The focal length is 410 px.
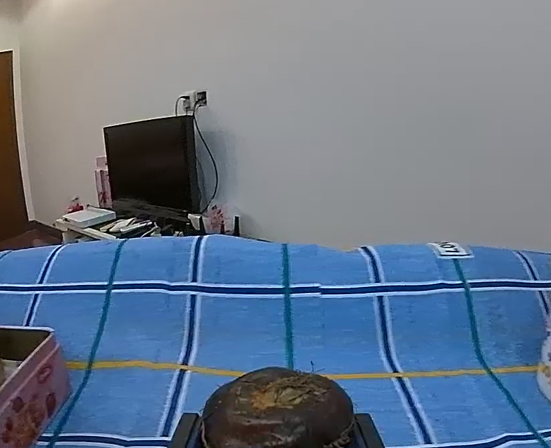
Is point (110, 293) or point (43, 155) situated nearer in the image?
point (110, 293)

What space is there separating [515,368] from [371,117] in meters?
1.16

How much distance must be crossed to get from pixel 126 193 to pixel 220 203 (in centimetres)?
63.3

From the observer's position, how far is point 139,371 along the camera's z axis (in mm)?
274

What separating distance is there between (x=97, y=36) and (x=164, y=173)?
135.1 centimetres

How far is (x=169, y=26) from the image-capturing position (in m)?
1.90

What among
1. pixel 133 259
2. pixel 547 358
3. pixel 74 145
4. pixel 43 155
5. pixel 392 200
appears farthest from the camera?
pixel 43 155

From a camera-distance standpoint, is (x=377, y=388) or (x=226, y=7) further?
(x=226, y=7)

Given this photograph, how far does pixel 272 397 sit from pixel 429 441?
0.516 ft

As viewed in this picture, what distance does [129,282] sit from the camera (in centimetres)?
34.5

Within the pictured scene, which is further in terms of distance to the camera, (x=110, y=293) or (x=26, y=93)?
(x=26, y=93)

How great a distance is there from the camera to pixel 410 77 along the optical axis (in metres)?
1.20

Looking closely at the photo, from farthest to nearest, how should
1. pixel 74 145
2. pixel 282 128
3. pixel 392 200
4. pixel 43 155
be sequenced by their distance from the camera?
pixel 43 155
pixel 74 145
pixel 282 128
pixel 392 200

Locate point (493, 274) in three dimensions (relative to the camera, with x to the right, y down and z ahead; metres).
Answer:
(0.196, 0.037, 0.330)

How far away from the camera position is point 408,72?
1.20m

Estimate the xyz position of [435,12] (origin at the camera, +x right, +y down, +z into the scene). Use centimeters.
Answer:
(48.0, -68.5, 108.9)

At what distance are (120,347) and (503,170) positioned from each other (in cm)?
112.7

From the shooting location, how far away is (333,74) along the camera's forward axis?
1.38 meters

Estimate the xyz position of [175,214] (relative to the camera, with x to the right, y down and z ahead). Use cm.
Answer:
(-45.6, -5.5, 184.0)

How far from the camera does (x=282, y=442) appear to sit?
88 millimetres

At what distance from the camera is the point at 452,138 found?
1154 millimetres

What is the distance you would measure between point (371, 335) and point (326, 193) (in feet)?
3.98

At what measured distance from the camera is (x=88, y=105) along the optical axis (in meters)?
2.60
